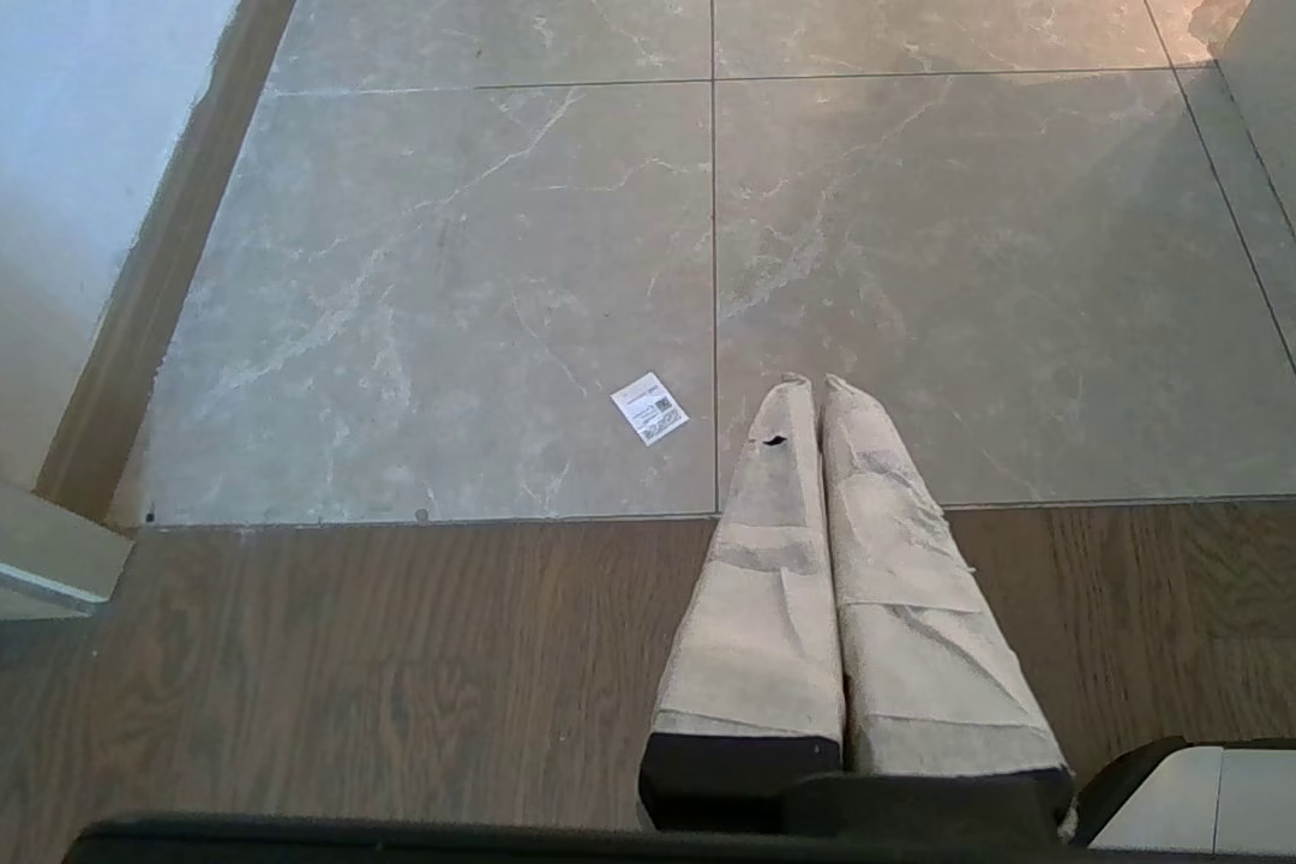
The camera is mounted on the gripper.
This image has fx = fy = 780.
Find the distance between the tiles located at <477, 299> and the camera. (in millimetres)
The tiles located at <477, 299> sits 866 millimetres from the camera.
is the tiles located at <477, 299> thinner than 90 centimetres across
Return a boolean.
True
